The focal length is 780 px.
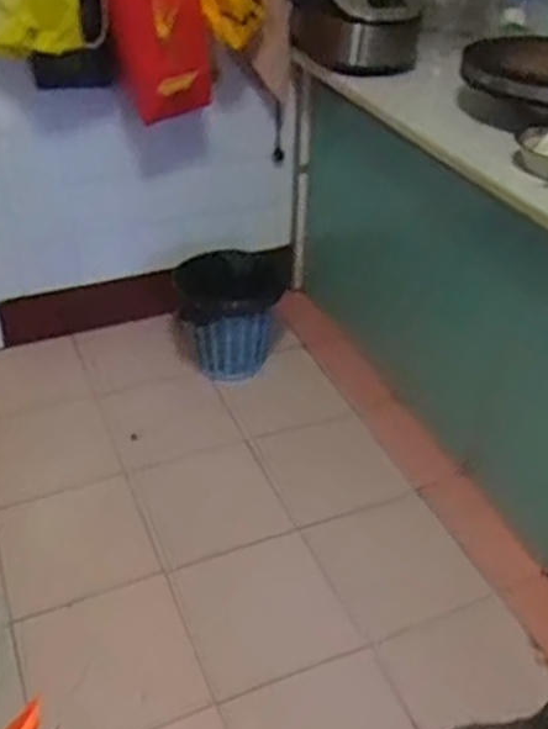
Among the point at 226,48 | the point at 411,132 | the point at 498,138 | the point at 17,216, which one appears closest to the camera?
the point at 498,138

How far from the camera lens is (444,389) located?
5.859 ft

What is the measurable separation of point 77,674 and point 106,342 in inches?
31.54

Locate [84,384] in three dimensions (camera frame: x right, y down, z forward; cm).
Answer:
(-45.6, 4.7, 189.0)

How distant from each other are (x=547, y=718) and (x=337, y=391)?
5.747 ft

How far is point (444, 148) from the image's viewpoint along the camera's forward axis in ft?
4.45

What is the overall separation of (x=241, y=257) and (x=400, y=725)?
1.15 meters

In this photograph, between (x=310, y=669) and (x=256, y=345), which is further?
(x=256, y=345)

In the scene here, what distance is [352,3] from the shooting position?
4.874 ft

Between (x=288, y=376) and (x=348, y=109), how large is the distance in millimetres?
709

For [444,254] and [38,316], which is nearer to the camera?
[444,254]

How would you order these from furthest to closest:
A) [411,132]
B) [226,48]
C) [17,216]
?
[17,216], [226,48], [411,132]

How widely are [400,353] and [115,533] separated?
0.77 meters

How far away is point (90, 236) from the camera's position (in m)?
1.87

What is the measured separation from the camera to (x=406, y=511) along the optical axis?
1.73 metres

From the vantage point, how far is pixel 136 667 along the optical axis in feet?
4.60

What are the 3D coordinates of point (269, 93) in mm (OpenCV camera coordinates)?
(-10, -636, 1793)

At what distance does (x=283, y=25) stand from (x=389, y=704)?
1.37 meters

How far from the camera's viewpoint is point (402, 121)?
59.15 inches

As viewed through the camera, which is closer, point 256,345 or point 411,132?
point 411,132

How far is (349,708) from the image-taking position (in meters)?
1.34

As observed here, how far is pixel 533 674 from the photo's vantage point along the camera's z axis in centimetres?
140.9

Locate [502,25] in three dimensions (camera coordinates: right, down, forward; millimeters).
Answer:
(538, -797, 1782)
